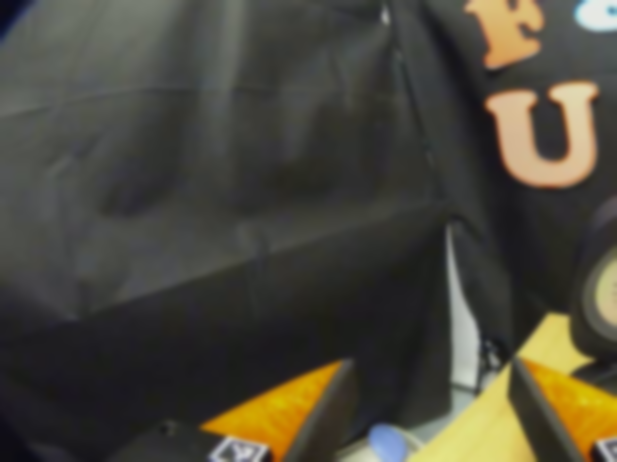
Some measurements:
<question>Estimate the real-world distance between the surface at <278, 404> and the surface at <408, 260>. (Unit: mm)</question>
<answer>864 mm</answer>
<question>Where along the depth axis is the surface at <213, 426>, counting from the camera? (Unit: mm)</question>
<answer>92 mm</answer>
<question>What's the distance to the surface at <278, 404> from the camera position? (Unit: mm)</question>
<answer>110 mm</answer>
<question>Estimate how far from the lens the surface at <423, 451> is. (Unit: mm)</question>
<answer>407 mm</answer>
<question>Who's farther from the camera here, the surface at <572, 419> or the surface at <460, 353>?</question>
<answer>the surface at <460, 353></answer>
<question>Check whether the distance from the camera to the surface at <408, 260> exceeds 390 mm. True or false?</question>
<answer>true</answer>
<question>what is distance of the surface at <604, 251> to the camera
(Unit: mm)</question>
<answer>208 mm</answer>
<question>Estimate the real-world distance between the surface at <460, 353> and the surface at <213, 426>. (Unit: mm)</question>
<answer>1356 mm</answer>
